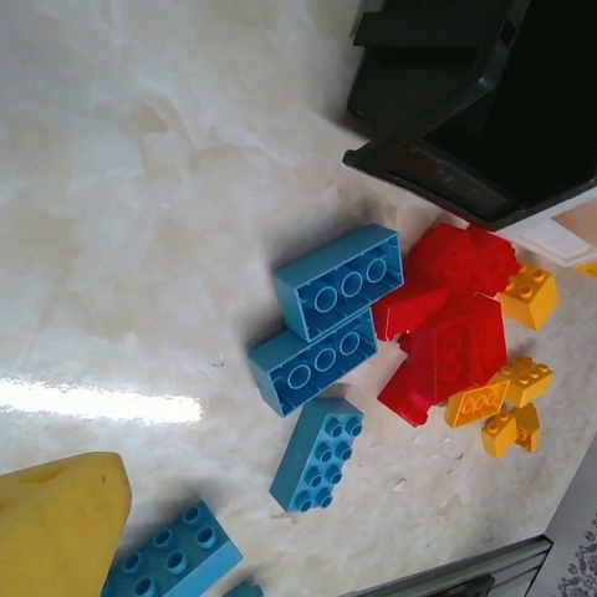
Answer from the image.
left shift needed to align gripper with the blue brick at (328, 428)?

Yes

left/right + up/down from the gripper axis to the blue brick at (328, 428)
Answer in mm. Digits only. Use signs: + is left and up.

+24, -107

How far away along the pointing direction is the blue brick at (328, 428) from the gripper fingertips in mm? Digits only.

141

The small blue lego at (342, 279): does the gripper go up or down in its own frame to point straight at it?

down

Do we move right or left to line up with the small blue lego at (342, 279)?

left

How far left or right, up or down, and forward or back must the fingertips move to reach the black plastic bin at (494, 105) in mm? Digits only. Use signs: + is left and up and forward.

-70, +51, +233

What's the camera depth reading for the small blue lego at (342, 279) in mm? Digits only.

233

